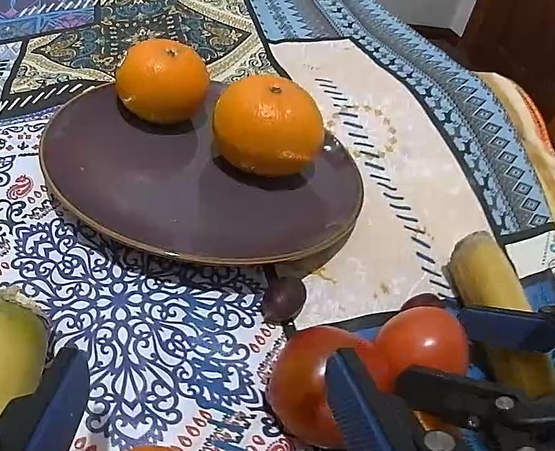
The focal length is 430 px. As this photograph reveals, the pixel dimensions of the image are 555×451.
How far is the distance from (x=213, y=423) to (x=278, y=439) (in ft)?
0.088

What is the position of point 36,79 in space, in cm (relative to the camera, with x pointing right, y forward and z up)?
(-19.0, 29.6, 12.1)

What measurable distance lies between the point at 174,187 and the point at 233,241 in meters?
0.054

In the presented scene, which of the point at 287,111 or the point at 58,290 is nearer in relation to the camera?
the point at 58,290

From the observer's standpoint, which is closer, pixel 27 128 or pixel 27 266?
pixel 27 266

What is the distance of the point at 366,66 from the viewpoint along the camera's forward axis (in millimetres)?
380

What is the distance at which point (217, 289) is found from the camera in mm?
202

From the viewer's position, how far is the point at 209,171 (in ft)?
0.850

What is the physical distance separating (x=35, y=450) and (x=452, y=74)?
410 mm

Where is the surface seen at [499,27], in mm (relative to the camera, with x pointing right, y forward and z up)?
(1152, 1815, 989)

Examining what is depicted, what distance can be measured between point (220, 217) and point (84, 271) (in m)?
0.079

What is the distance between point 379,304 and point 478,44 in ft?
7.384

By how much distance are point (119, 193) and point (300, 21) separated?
31.8 cm

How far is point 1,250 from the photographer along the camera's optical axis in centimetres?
18.7

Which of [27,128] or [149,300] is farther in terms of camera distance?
[27,128]

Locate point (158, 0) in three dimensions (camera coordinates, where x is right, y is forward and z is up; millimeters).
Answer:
(-118, 403, 241)

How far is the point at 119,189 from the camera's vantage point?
0.745 ft

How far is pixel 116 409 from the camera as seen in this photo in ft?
0.487

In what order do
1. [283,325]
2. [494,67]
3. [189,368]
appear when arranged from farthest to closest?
[494,67]
[283,325]
[189,368]

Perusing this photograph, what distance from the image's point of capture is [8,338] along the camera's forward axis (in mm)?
134

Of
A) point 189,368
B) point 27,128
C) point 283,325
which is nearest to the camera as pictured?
point 189,368

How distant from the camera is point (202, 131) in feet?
0.929

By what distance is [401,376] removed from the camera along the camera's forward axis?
162mm
